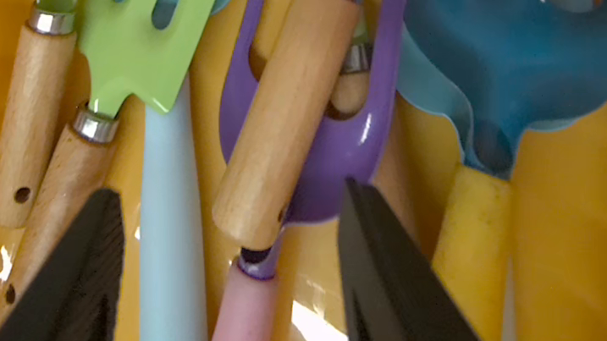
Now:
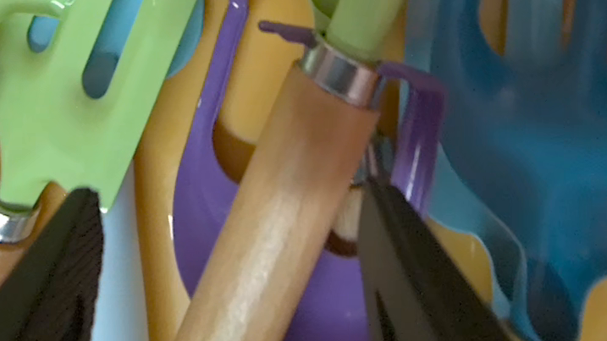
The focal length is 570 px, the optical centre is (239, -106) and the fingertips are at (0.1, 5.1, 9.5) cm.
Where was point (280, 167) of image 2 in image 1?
[290, 42]
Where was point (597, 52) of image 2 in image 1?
out of view
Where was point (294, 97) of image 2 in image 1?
out of view
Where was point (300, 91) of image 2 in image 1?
out of view
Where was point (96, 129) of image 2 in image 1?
[160, 53]
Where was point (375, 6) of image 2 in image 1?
out of view
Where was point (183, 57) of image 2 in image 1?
out of view
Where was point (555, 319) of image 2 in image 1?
[497, 154]
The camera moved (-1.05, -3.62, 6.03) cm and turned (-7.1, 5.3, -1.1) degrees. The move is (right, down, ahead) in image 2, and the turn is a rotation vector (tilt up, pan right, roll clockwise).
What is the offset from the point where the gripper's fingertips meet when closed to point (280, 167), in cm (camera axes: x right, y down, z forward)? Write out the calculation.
Same point in image 1: (290, 42)
Lens distortion: small
Corrected for the turn = (290, 42) rotated by (7.1, -5.3, 1.1) degrees = (234, -31)
Parallax in y = -31 − 167 = -198 px
Pixels from centre = -31 − (-106) = 75 px
Depth = (focal length × move down − pixels from centre × move ahead) ÷ parallax = (570 × (-3.62) − 75 × 6.03) ÷ (-198) = (-2063.4 − 452.25) ÷ (-198) = -2515.65 ÷ (-198) = 12.7 cm
Right of the camera ≈ 0.9 cm
Down from the camera ≈ 5.7 cm
Offset = (right, down, depth) − fingertips = (0.9, 5.7, 12.7) − (0.1, 5.1, 9.5) = (0.8, 0.6, 3.2) cm
Is that point where the fingertips would close? no
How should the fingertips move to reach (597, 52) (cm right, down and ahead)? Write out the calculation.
Same point in image 1: out of view, so can't triangulate
Estimated depth ≈ 13.9 cm
Right of the camera ≈ 8.8 cm
Down from the camera ≈ 3.6 cm
Offset = (right, down, depth) − fingertips = (8.8, 3.6, 13.9) − (0.1, 5.1, 9.5) = (8.7, -1.5, 4.4) cm
Is that point where the fingertips would close? no
